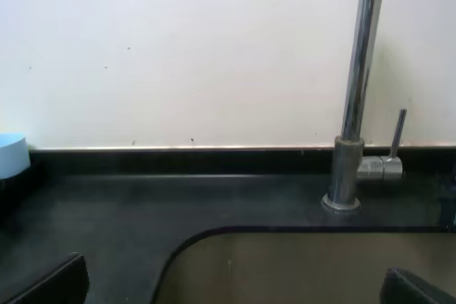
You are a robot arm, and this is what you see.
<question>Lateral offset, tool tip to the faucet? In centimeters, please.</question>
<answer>From here, 14.4cm right.</answer>
